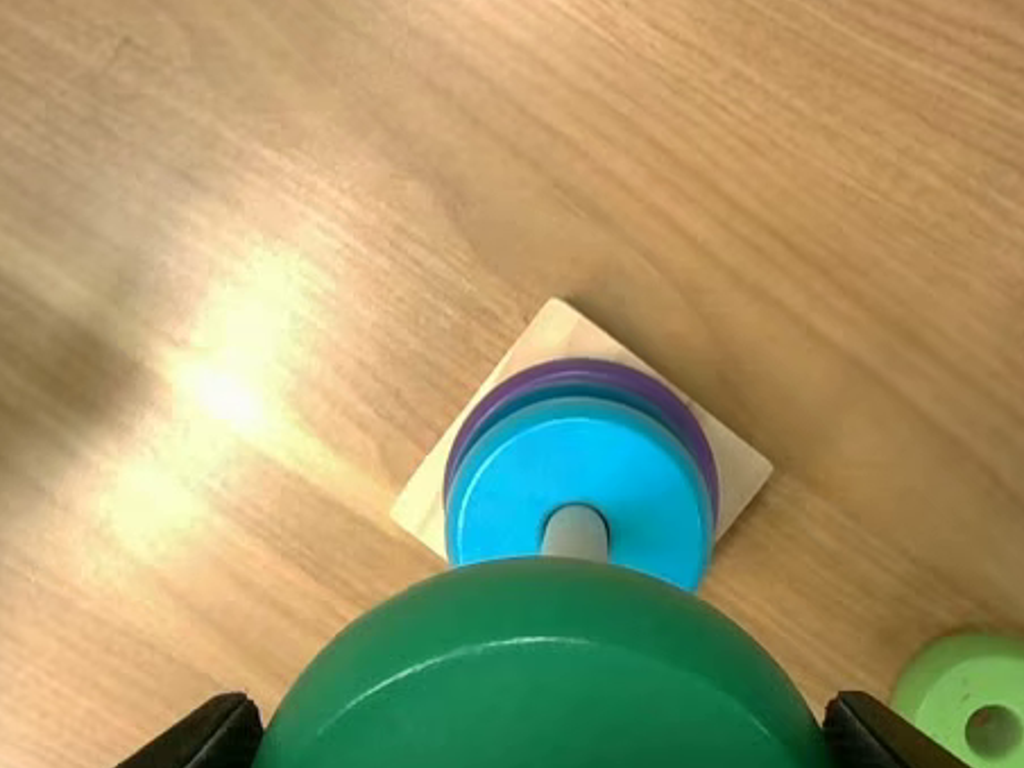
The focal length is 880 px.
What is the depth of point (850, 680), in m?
0.284
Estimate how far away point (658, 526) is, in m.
0.211
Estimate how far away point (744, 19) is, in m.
0.267
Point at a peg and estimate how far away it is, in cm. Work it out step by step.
Pixel: (576, 533)
Edges: (545, 527), (608, 536)
Span in pixels = √((608 - 545)² + (536 - 527)²) = 64 px
True span ≈ 1.4 cm
Depth = focal length · true span / span in pixels = 880 · 1.4 / 64 = 19.2 cm
